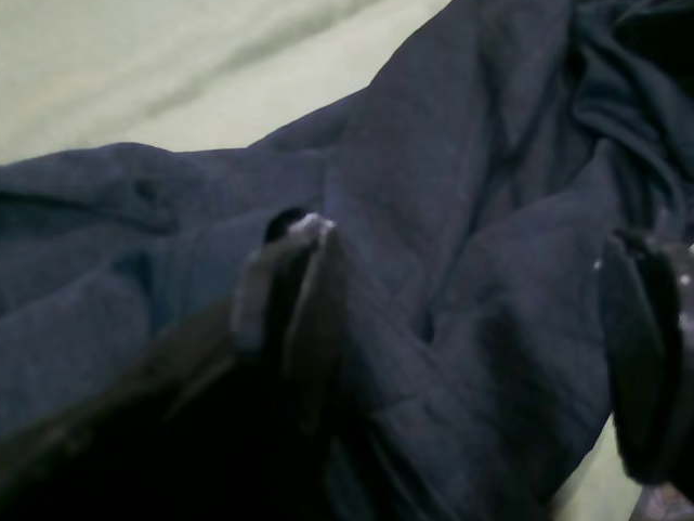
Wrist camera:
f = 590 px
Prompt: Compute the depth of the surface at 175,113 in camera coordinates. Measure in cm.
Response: 21.9

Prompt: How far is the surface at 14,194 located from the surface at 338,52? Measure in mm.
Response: 123

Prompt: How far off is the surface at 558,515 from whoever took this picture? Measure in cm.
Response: 17.8

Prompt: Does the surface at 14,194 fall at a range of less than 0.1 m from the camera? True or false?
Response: false

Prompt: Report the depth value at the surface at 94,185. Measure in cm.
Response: 19.2

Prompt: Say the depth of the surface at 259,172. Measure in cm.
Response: 20.6

